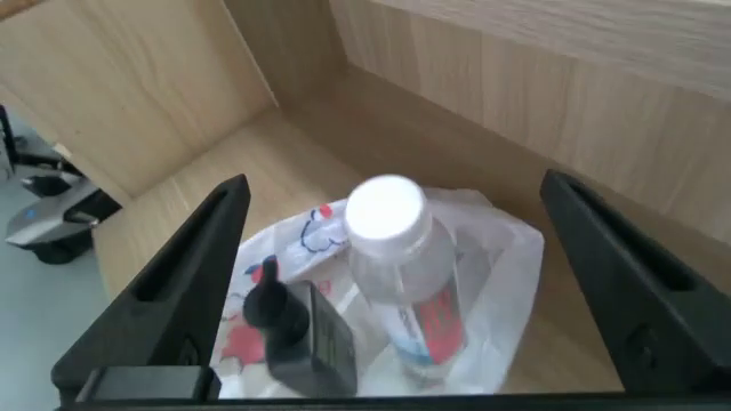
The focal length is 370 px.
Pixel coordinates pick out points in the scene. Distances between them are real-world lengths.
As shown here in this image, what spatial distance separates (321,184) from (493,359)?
0.970 feet

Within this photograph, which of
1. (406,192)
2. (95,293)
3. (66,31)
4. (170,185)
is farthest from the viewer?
(95,293)

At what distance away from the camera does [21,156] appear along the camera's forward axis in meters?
1.445

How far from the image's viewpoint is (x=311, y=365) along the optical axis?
0.232 metres

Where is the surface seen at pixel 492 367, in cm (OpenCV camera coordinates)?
(8.5, 10.9, 24.3)

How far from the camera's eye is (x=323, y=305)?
278 mm

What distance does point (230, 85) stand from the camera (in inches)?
21.85

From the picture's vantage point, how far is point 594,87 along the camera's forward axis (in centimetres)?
31.1

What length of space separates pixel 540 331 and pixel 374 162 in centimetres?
27.0

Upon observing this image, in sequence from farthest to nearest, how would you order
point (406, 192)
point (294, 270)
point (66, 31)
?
point (66, 31) → point (294, 270) → point (406, 192)

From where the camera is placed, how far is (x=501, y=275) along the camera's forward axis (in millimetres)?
267

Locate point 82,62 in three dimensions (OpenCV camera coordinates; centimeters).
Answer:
(-34.3, -16.9, 45.4)

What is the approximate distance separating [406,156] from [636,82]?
24.7 centimetres

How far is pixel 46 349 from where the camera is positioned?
4.109ft

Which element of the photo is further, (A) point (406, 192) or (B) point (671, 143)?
(B) point (671, 143)

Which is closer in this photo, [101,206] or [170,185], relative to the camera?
[170,185]

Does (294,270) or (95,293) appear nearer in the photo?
(294,270)

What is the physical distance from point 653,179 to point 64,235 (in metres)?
1.832

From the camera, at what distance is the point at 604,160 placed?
0.344 m

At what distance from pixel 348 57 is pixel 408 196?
1.661ft

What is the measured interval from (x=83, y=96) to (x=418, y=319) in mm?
513

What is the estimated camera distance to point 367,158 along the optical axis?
1.597 feet

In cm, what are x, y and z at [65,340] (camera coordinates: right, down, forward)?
(-101.4, 47.9, 125.8)
